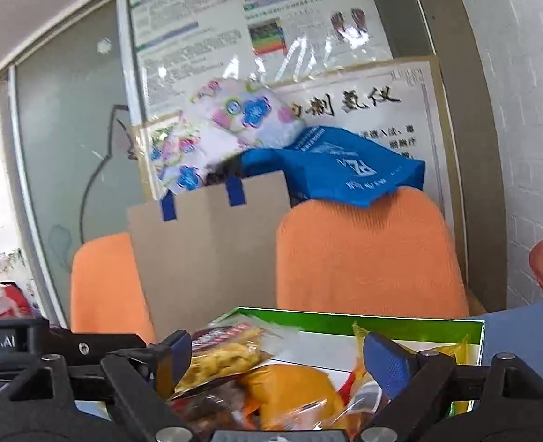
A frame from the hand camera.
Query: Q: distance between the spot at (10, 67) and the spot at (344, 141) in millimeters?
Result: 1509
Query: Need to know the nearer one: the spot at (1, 368) or the spot at (426, 135).
Result: spot at (1, 368)
Query: Quick one: the spot at (320, 124) nearer the lens than the spot at (287, 394)?
Result: Nope.
Query: Distance from the spot at (287, 394) to the spot at (426, 135) in millimeters?
Result: 863
Query: From where this photo was taken, how far away is the spot at (344, 141) in millimeters?
Result: 847
Query: From this vantage point, how far off is the spot at (10, 67) in millimeters?
Result: 1150
Query: Work out how far the spot at (380, 209) is from the camera's viewpoint. Answer in millimeters.
Result: 641
Query: Kindly provide the distance between the spot at (1, 368) and the spot at (380, 209). Answer in millimeters.
Result: 631
